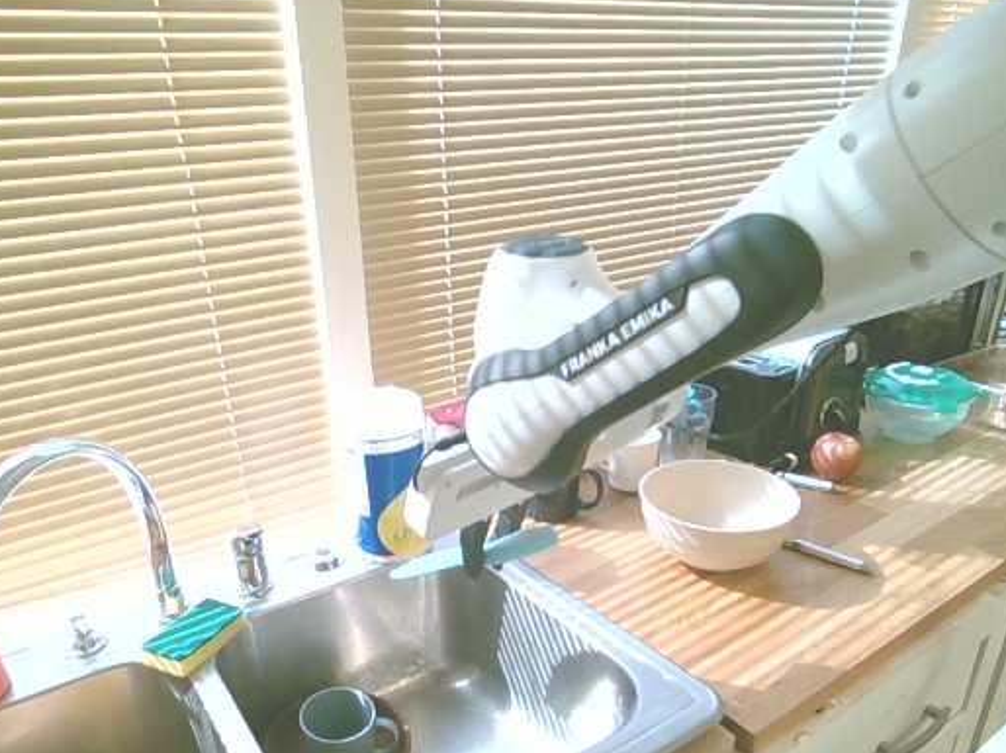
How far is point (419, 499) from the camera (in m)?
0.663
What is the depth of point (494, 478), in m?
0.692
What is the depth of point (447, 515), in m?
0.673
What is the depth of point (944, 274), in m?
0.376
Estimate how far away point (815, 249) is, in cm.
37.6
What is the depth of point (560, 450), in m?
0.493
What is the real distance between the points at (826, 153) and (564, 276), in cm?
20.8
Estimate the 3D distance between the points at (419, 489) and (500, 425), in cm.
16.9
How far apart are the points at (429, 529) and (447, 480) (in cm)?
5.0
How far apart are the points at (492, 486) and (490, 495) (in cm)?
1.1
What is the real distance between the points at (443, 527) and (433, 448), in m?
0.079
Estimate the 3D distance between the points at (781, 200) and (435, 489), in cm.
34.8
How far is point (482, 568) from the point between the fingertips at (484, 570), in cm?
2.7
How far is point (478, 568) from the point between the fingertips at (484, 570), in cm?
3.0
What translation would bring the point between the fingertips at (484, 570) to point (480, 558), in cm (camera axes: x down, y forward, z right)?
-1.8, -3.8, -0.7
